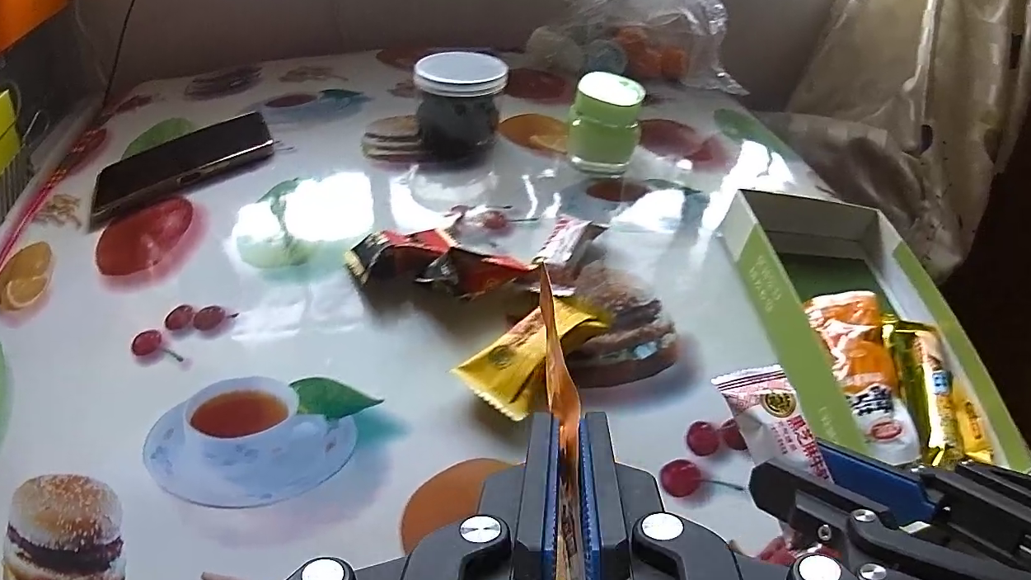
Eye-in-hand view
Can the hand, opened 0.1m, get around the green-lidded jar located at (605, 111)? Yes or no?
Yes
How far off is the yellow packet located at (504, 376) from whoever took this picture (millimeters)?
About 221mm
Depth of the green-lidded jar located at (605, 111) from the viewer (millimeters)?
About 343mm
